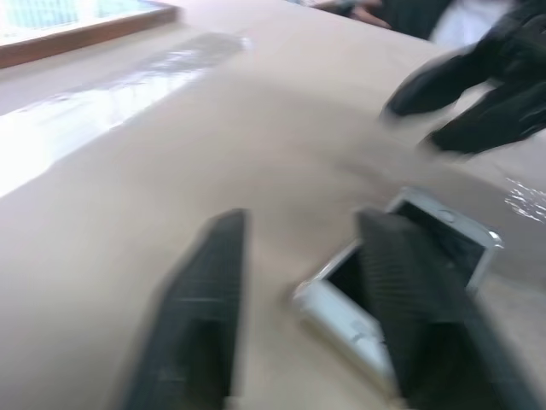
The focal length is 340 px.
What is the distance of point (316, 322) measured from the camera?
13.3cm

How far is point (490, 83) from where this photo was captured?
191 mm

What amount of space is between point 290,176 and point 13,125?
0.16 m

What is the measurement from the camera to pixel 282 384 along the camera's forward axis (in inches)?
4.43

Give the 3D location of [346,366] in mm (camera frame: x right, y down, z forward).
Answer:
(27, 59, 123)

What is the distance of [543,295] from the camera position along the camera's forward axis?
16.7 centimetres

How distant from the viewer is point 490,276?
0.556ft

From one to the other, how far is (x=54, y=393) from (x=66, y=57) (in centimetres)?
26.0

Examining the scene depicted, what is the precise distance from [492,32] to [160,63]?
24.2 centimetres

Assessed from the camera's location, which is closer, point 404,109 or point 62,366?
point 62,366

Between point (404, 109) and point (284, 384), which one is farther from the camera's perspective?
point (404, 109)

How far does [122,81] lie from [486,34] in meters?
0.24

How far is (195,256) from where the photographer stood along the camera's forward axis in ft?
0.26

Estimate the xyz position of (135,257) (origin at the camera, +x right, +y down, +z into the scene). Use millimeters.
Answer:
(-57, 21, 137)

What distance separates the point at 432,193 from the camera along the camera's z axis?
0.698 ft

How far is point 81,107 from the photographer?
0.22 metres

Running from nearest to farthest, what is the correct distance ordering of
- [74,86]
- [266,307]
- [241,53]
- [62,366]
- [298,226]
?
[62,366] → [266,307] → [298,226] → [74,86] → [241,53]

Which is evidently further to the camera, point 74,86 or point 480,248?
point 74,86

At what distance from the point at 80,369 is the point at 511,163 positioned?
31.1 cm

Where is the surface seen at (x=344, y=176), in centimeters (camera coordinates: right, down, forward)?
(4.4, -1.9, 21.0)

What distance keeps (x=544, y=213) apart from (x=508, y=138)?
107 mm

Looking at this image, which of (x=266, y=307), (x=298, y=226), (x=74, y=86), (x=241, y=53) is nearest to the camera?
(x=266, y=307)

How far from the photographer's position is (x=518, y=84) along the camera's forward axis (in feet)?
0.53
